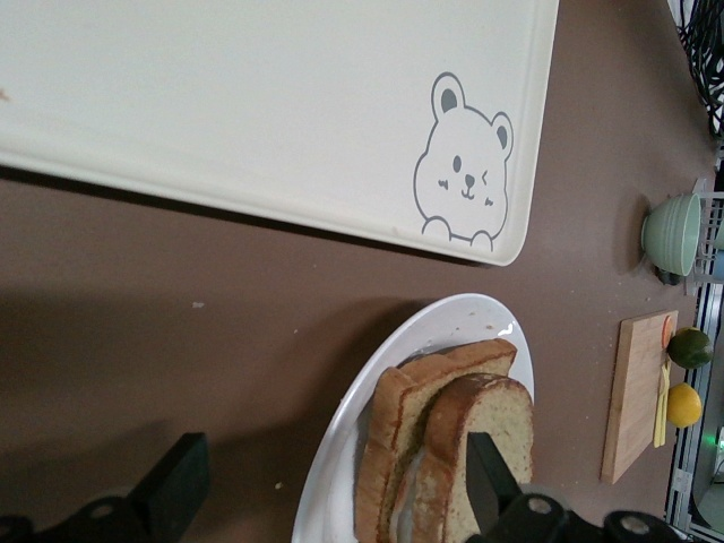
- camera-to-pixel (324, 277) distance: 21.7 centimeters
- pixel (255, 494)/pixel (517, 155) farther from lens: Pixel (517, 155)
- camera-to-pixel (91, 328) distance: 14.6 centimeters
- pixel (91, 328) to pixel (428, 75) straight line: 21.4 centimeters
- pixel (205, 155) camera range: 16.6 centimeters
